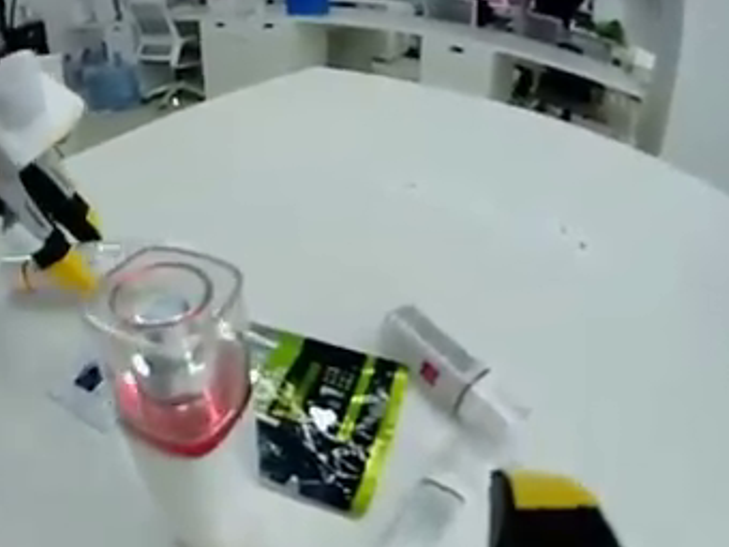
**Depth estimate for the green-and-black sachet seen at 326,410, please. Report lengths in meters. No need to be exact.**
0.27 m

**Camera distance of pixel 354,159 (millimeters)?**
602 mm

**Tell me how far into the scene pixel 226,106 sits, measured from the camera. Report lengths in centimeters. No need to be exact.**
79 cm

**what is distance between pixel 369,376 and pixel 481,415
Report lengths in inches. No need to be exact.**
3 in

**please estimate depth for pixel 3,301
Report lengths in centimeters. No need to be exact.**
31 cm

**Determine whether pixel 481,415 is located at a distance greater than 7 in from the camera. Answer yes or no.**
Yes

